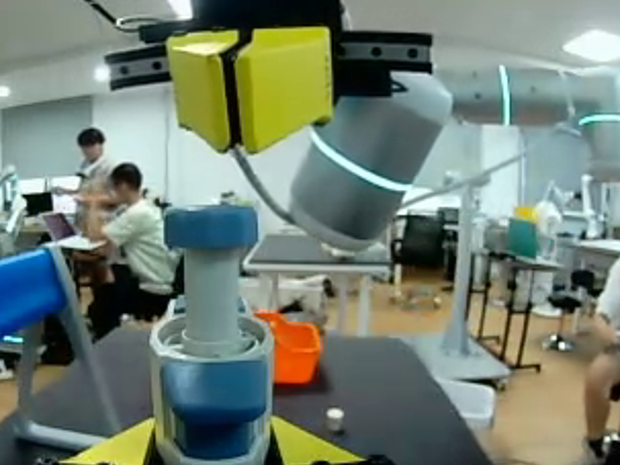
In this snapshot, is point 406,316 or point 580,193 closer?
point 406,316

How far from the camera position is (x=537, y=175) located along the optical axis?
576.4 cm

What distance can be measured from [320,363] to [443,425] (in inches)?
11.91

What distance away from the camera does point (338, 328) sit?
3.10 metres

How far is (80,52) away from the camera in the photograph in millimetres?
3633

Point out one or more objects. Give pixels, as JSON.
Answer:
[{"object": "pipette", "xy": [209, 427]}]

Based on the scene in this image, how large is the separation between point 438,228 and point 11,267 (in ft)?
14.30

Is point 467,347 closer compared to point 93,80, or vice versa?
point 467,347

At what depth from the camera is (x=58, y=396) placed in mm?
582

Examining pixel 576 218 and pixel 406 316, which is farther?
pixel 576 218

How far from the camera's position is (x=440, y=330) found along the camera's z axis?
139.24 inches

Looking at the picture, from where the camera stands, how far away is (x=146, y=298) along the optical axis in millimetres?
2558

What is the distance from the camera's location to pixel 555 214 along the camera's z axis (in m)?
3.98

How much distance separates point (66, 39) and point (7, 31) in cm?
64.5

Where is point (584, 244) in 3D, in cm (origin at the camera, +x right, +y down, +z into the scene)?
(227.7, 5.5, 305.3)

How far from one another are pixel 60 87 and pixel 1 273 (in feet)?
17.65

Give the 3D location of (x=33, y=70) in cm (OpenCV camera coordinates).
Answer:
(-285.7, -183.6, 376.6)

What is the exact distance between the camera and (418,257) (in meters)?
4.24
